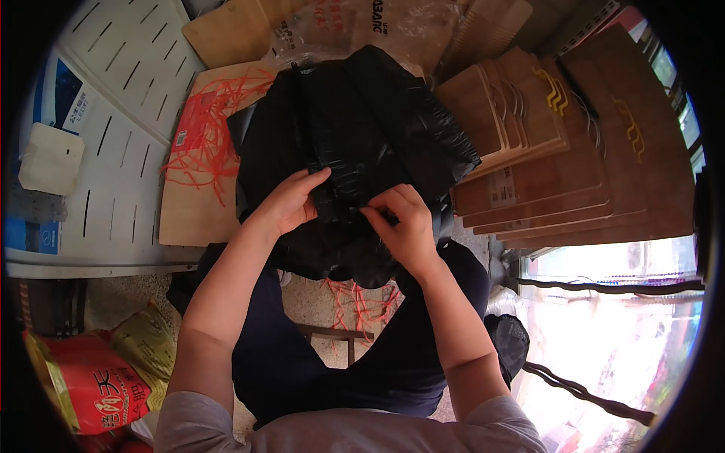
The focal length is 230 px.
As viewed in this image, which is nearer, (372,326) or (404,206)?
(404,206)

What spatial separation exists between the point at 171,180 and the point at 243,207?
0.276 m

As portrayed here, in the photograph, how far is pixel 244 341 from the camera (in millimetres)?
382

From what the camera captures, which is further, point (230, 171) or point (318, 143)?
point (230, 171)

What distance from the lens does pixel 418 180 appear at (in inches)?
15.15

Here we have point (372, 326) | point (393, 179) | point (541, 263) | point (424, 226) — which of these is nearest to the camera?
point (424, 226)

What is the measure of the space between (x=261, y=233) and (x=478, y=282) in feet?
1.229

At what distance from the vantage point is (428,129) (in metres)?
0.358

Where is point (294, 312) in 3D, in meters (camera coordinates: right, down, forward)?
(-0.233, 0.321, 0.790)

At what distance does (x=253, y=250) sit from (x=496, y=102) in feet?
1.872

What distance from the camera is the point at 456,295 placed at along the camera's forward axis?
0.299 m

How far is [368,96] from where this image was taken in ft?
1.271

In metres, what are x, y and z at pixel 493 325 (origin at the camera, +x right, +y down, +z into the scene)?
(0.340, 0.251, 0.468)

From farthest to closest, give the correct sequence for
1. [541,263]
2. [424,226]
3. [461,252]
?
[541,263] > [461,252] > [424,226]

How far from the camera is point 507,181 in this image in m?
0.524

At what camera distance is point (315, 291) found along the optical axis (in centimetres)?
80.0

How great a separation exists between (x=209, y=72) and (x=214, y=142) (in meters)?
0.299

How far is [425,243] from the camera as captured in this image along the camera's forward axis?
0.928 feet

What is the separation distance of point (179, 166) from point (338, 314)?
2.286ft

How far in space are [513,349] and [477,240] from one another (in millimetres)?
520

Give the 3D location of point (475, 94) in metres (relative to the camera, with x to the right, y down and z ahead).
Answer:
(0.280, -0.314, 0.438)

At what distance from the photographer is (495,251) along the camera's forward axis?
2.922 feet

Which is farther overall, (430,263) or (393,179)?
(393,179)
